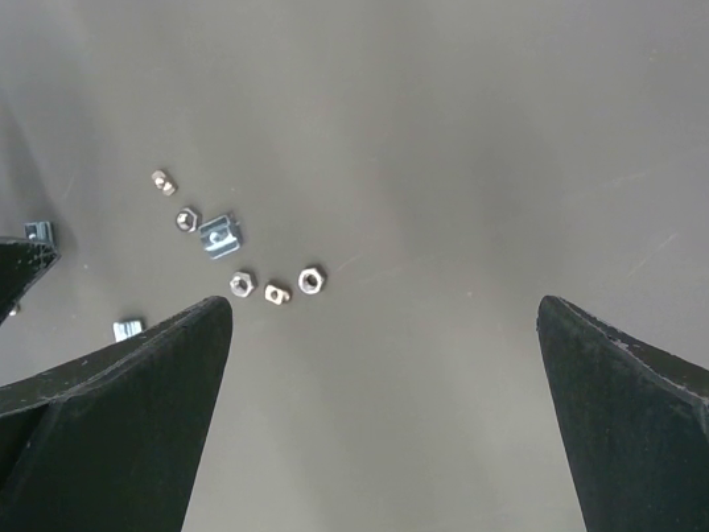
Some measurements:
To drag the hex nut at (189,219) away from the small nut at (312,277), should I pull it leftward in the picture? yes
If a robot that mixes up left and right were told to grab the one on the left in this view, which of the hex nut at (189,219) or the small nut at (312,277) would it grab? the small nut
